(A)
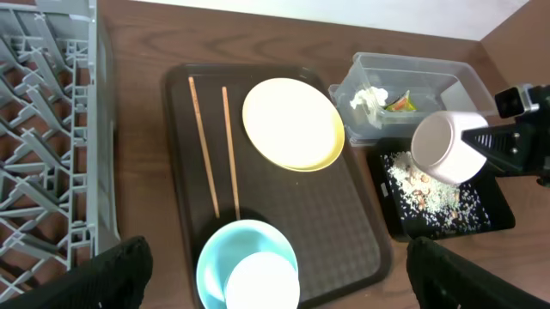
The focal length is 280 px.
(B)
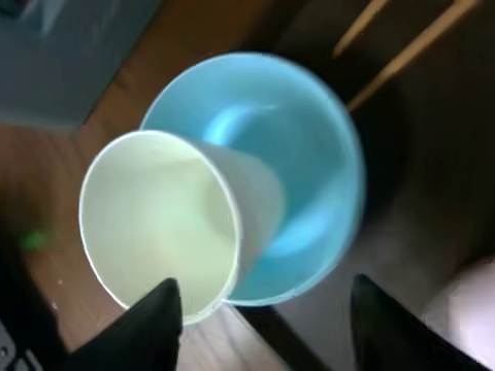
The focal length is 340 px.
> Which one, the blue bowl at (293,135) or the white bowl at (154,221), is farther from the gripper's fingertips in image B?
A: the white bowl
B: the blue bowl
B
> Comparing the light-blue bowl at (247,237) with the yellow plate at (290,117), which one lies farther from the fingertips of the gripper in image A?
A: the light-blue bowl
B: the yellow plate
B
